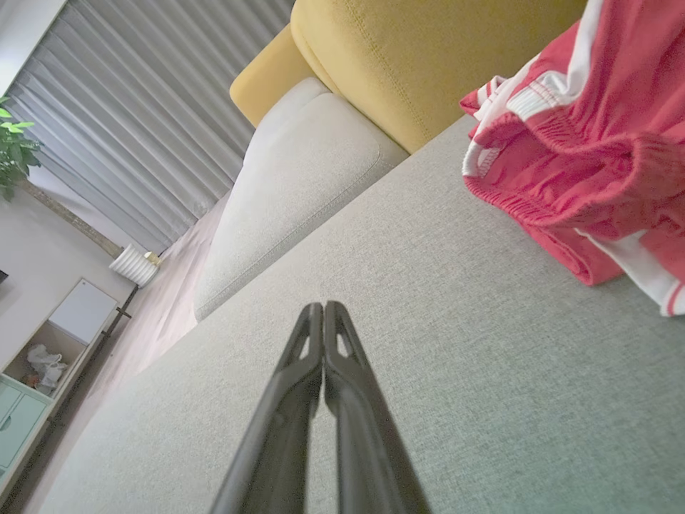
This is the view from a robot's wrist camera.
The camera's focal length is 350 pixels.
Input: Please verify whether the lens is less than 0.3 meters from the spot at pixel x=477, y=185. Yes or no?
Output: yes
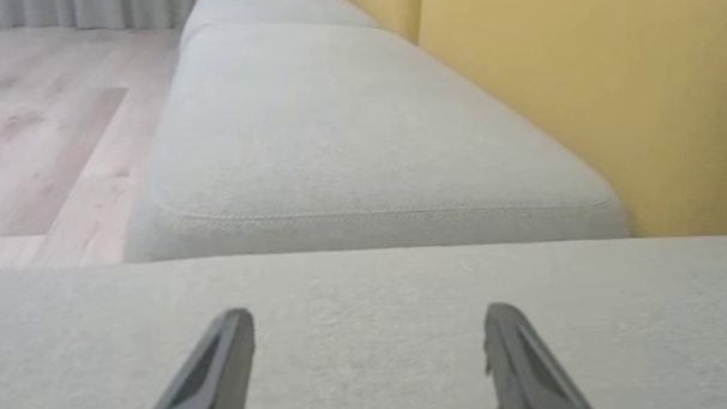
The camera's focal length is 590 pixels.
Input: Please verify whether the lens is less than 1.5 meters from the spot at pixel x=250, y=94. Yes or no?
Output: yes
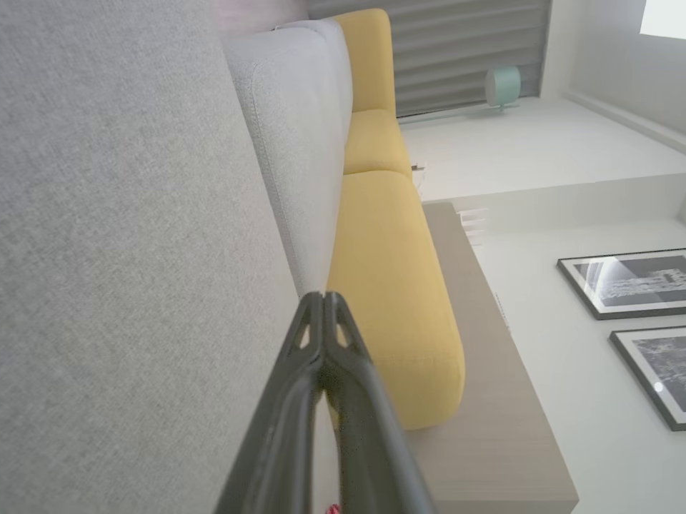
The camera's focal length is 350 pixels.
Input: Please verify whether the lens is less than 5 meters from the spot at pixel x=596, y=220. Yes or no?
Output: yes
